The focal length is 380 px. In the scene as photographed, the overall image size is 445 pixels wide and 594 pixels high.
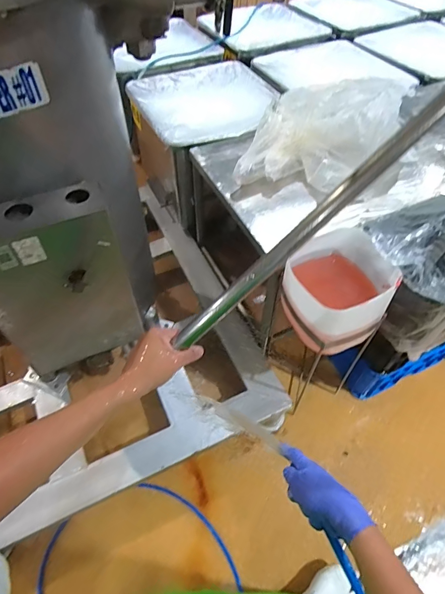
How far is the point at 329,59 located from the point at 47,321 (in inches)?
79.41

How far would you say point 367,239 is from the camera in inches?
44.43

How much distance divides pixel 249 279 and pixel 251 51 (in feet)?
6.907

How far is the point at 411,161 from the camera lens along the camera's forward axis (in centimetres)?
146.0

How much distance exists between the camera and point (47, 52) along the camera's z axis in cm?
69.9

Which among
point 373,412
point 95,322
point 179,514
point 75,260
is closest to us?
point 75,260

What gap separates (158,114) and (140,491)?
1.606 m

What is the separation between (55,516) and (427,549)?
126.5cm

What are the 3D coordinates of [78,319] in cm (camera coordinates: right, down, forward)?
(-38.5, 5.9, 100.4)

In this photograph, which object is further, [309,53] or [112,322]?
[309,53]

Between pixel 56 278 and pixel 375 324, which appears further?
pixel 375 324

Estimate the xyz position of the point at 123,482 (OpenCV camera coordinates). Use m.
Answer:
(-0.336, 0.631, 1.279)

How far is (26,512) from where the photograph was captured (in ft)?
3.900

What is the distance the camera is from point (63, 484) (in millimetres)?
1243

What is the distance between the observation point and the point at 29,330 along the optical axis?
0.981 m

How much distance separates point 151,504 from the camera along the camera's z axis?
138.8cm

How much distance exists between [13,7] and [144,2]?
10.80 inches

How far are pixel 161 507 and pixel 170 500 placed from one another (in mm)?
40

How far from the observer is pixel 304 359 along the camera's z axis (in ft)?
5.671

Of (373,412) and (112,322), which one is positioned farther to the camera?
(373,412)

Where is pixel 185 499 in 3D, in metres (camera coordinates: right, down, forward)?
(-0.136, 0.753, 1.398)

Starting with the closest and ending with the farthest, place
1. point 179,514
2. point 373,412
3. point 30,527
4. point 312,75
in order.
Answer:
point 30,527, point 179,514, point 373,412, point 312,75

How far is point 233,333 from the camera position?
5.065 ft
